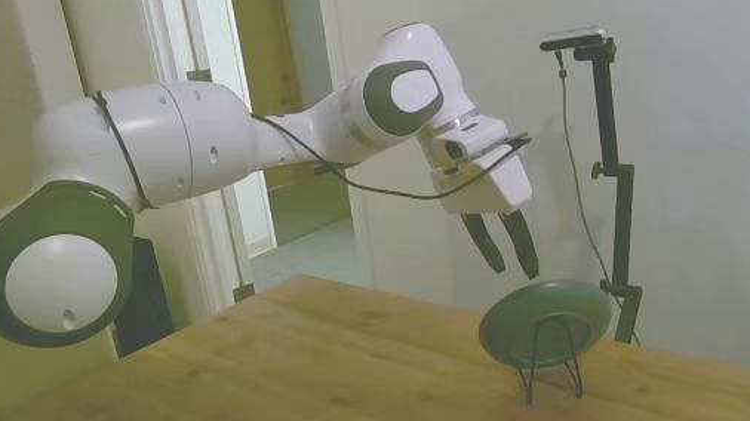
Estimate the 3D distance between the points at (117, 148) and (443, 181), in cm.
45.6
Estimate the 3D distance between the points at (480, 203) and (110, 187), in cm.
43.5
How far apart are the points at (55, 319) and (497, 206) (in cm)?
47.8
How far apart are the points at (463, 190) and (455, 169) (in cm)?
4.0
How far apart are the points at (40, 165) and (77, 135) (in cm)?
3.9
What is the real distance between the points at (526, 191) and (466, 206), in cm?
12.2
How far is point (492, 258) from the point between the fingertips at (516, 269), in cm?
4.4
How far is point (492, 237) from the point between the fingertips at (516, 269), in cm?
5.9
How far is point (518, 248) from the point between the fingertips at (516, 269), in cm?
6.9
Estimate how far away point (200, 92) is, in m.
0.516
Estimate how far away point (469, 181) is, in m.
0.744
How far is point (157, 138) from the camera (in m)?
0.486
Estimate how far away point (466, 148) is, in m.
0.672
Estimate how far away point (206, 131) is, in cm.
50.6
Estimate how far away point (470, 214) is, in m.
0.808
